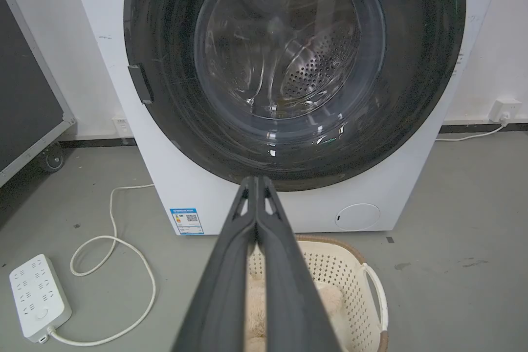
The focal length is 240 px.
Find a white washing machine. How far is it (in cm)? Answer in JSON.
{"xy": [187, 191], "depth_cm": 56.2}
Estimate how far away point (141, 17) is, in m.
0.323
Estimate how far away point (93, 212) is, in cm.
81.0
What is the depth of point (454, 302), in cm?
52.6
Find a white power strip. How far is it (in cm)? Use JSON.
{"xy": [37, 298], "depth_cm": 55.2}
